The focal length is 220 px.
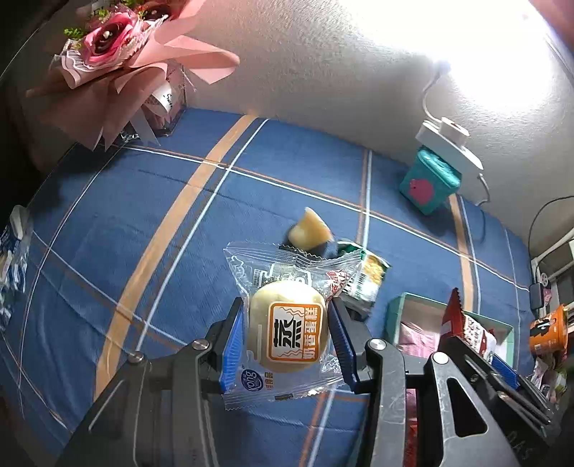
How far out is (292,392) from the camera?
4.06 inches

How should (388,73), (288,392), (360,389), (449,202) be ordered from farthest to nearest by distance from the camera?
1. (449,202)
2. (388,73)
3. (288,392)
4. (360,389)

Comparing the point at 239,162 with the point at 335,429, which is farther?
the point at 239,162

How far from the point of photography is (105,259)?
0.20 metres

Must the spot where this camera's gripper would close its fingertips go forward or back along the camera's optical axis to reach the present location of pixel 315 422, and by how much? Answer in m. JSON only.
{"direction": "forward", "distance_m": 0.035}

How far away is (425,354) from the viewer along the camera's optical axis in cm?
17.1

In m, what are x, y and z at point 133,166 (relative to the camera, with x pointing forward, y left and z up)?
(0.275, 0.244, 0.128)

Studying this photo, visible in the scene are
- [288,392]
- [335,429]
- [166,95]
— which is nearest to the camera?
[288,392]

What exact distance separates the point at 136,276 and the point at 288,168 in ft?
0.81

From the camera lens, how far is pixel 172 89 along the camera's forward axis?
8.01 inches

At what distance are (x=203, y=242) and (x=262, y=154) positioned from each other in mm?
165

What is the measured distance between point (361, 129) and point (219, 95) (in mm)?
272

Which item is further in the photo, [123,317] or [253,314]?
[123,317]

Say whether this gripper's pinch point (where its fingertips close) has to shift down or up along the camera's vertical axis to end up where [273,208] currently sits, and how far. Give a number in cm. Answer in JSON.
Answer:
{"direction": "up", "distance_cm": 8.1}

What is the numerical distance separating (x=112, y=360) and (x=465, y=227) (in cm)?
57.8

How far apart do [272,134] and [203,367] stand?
14.09 inches

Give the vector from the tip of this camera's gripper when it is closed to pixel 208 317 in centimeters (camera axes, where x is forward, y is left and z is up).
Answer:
(7.0, 7.6, -3.5)

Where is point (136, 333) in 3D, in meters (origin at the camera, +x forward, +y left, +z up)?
(0.178, 0.155, -0.090)

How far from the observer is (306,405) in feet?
0.57

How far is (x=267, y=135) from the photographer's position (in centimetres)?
33.7

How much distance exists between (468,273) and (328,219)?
26.3 cm

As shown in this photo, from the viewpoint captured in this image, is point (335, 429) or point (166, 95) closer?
point (335, 429)

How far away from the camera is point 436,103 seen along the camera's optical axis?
0.775 feet

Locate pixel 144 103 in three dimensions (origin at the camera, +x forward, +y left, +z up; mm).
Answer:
(208, 193, 195)

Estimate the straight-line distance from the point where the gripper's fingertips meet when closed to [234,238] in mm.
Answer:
134

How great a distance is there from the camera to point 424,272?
0.26m

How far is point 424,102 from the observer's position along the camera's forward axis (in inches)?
9.07
